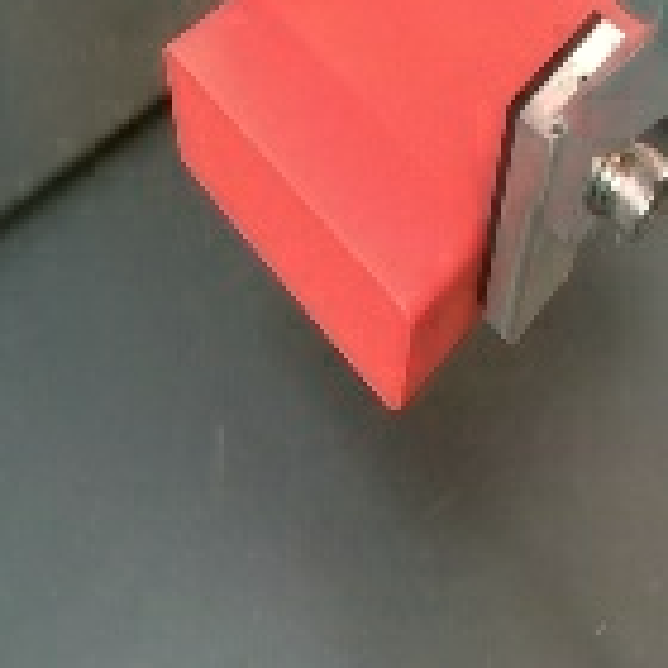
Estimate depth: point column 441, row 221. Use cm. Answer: ~13 cm.
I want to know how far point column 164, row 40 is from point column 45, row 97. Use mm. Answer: ~41 mm.
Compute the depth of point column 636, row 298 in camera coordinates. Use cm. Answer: ~22 cm.
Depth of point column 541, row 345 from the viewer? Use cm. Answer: ~21 cm.
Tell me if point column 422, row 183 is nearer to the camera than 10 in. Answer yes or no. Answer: Yes.
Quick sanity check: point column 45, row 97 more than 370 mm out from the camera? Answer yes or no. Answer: No.
